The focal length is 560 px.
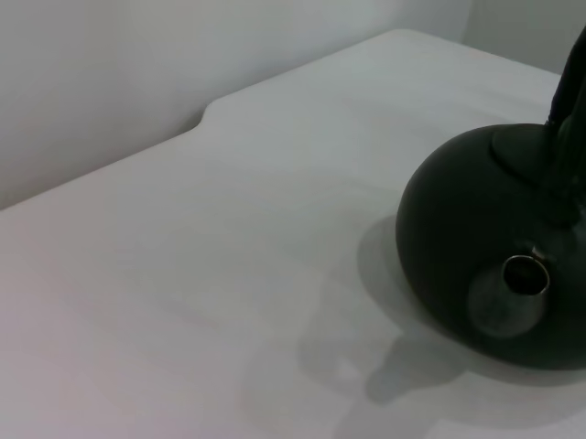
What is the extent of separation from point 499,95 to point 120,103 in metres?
0.377

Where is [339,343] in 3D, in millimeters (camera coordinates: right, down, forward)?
(25, 58, 267)

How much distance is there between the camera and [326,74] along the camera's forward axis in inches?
22.04

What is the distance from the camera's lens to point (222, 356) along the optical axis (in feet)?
0.828

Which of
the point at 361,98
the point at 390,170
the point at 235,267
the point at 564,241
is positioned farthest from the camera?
the point at 361,98

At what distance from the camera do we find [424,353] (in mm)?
268

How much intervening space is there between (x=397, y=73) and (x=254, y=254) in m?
0.350

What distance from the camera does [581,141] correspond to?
0.214 m

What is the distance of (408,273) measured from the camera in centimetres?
27.3

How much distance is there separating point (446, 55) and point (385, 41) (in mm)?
73

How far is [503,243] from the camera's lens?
223mm

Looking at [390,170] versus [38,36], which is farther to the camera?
[390,170]

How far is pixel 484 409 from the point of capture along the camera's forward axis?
0.804 feet

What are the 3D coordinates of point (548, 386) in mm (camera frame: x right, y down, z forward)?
(120, 76, 260)

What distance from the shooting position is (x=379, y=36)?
2.243ft

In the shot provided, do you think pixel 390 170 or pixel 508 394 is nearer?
pixel 508 394

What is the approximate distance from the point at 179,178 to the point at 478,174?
200mm

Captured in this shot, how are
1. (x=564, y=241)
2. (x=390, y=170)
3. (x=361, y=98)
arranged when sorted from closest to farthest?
(x=564, y=241) < (x=390, y=170) < (x=361, y=98)

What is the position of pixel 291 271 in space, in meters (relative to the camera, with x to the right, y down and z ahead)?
(0.003, 0.027, 0.307)

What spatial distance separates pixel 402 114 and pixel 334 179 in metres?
0.144

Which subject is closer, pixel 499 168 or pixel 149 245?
pixel 499 168

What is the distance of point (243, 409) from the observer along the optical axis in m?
0.231

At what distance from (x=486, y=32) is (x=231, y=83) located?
49.6 cm
